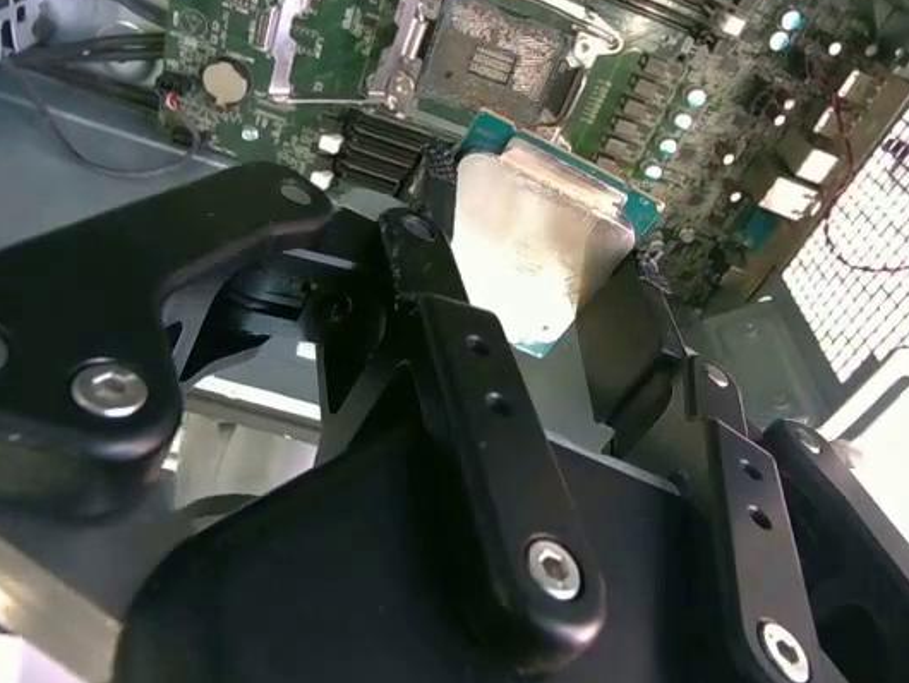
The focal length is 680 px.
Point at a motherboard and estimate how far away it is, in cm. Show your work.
Location: (666, 19)
Opposite edges: (168, 84), (872, 84)
Span in pixels = 872 - 168 = 704 px
Physical span ~ 31.2 cm
Distance from the camera = focal length * physical span / span in pixels = 680 * 31.2 / 704 = 30.1 cm
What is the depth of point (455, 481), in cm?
6.9
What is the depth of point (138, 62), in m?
0.329
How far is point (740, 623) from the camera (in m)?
0.066
